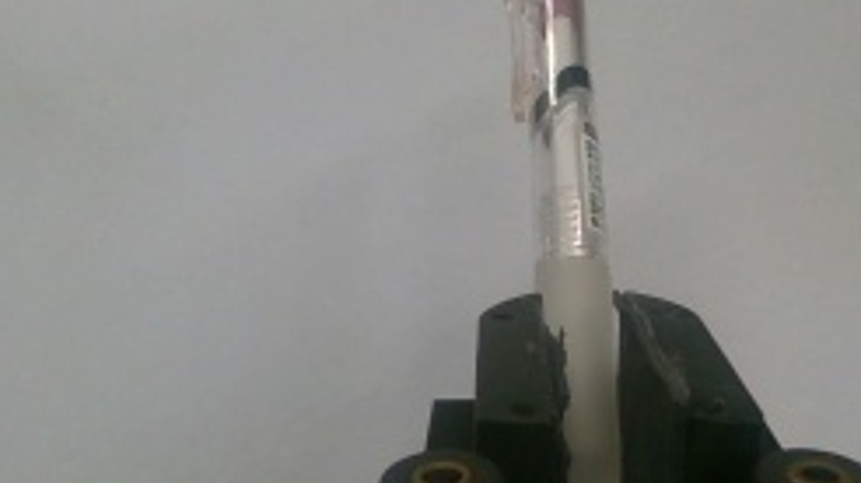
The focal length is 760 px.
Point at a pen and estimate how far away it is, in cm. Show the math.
Position in the image: (568, 309)
Edges: (539, 293), (612, 286)
Span in pixels = sqrt((612 - 539)^2 + (293 - 286)^2) = 73 px
Physical span: about 1.0 cm
Depth = focal length * physical span / span in pixels = 760 * 1.0 / 73 = 10.4 cm
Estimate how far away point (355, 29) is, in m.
0.285
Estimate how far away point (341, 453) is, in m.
0.177
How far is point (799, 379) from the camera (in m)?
0.192
